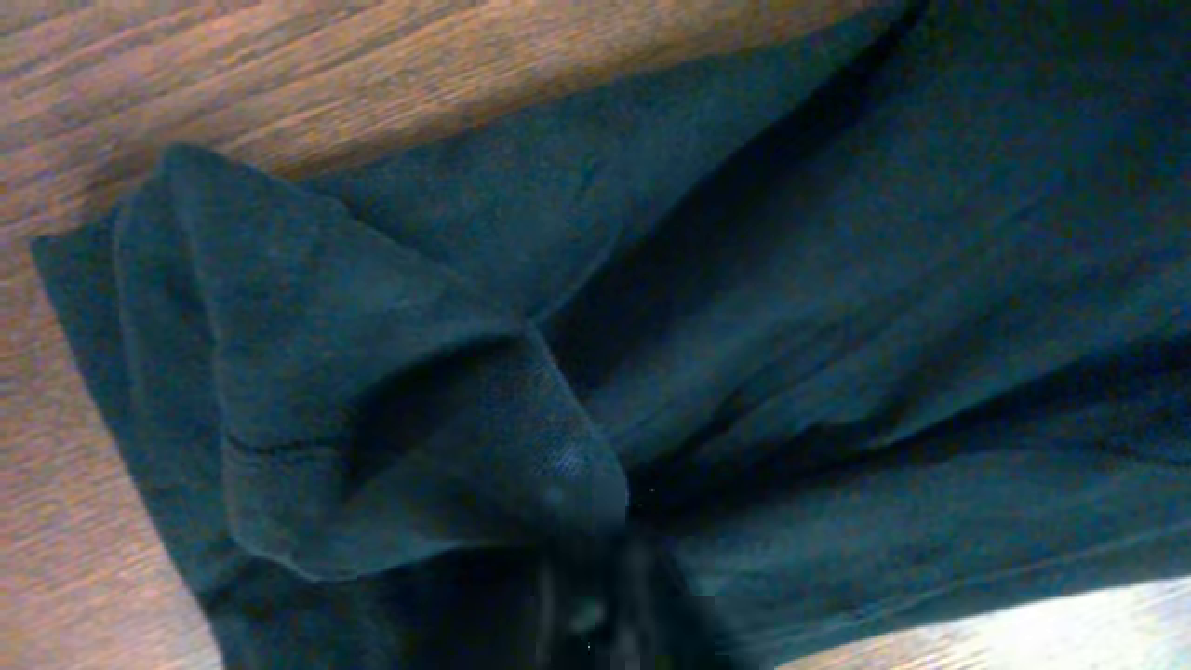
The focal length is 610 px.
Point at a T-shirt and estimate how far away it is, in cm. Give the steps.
Location: (754, 308)
Edge pixels: (604, 88), (703, 596)
Size in pixels = √((703 - 604)² + (596 - 88)²) = 518 px
Real size ≈ 11.3 cm
Depth = focal length × real size / size in pixels = 610 × 11.3 / 518 = 13.3 cm
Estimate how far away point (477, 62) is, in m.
0.122
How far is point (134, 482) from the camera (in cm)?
13.0
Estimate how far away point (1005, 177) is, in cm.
12.6
